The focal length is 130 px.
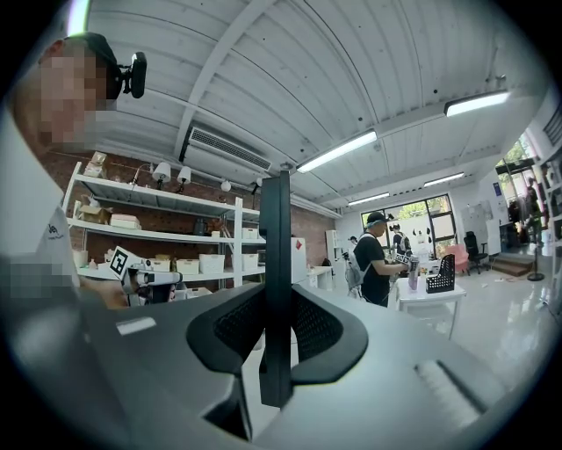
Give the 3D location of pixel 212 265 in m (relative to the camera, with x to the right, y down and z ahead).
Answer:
(-0.770, 0.506, 1.358)

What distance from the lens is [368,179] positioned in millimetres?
3041

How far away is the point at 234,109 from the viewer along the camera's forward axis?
1285 millimetres

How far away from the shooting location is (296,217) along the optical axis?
3752 mm

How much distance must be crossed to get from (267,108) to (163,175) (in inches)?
56.87

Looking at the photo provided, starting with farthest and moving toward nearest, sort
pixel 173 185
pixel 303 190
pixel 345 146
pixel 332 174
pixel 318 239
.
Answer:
pixel 318 239 → pixel 303 190 → pixel 332 174 → pixel 173 185 → pixel 345 146

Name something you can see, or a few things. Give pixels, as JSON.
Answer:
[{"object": "black handset", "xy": [275, 228]}]

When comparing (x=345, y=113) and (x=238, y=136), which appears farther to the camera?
(x=238, y=136)

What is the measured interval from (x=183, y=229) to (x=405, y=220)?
6303 mm

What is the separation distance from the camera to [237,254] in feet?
5.192

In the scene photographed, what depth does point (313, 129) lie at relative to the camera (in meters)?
1.664

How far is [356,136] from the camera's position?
132.8cm

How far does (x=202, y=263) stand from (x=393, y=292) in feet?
13.756

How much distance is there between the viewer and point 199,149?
1509mm

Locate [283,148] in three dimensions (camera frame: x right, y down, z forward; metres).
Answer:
(0.030, -1.208, 2.038)

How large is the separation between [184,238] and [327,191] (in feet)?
12.112

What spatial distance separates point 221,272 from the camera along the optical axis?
4.670 ft

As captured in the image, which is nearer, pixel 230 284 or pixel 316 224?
pixel 230 284
